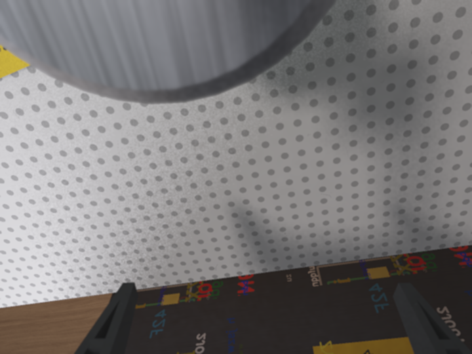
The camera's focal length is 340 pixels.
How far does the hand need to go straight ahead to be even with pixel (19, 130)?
About 10.0cm

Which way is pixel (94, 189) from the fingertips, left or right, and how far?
Left by 10.4cm

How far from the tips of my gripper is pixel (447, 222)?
About 17.5cm

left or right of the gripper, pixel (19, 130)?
Left

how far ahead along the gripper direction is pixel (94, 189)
About 10.0cm

